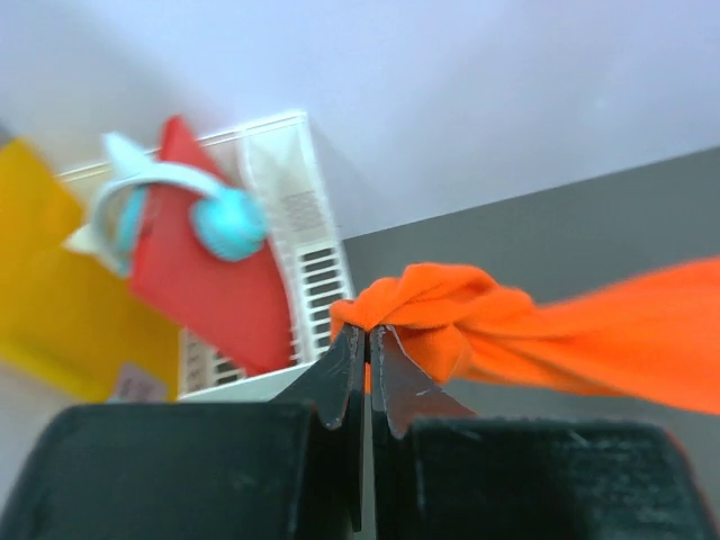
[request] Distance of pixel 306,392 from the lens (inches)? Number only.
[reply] 3.3
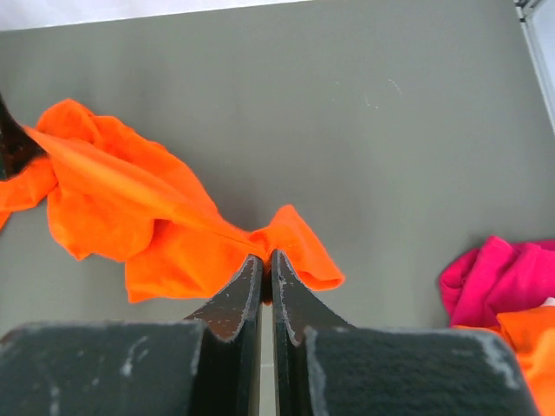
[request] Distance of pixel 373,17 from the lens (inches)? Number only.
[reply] 20.3
